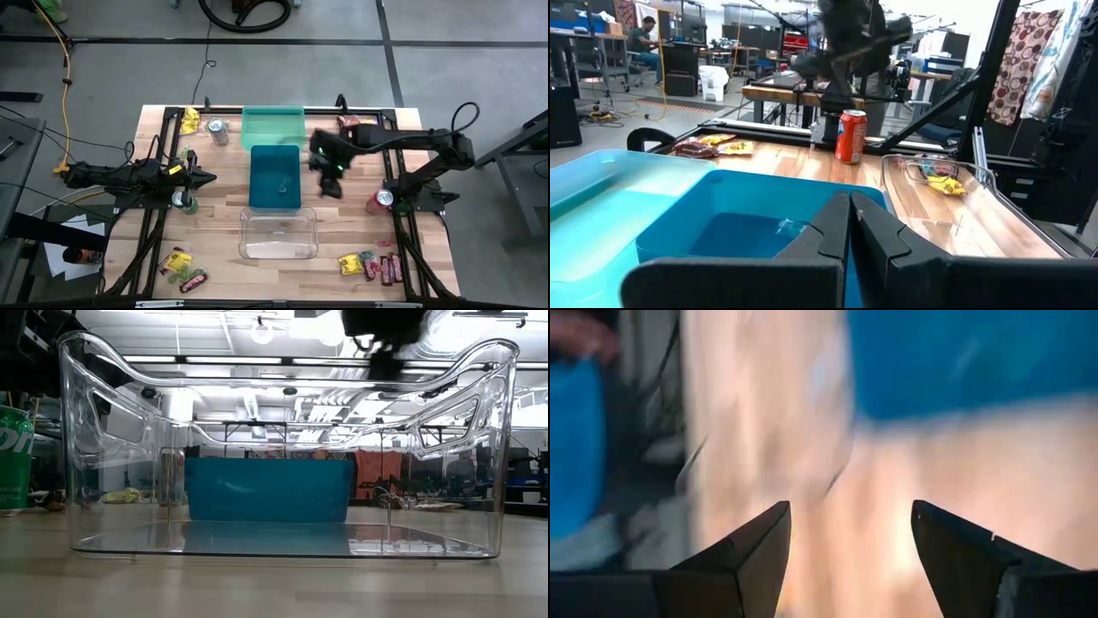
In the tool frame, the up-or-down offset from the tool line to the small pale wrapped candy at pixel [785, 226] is 18.0 centimetres down.
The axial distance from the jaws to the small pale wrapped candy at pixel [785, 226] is 25.1 centimetres.
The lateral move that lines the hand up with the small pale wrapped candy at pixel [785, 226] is 7.0 centimetres to the left.
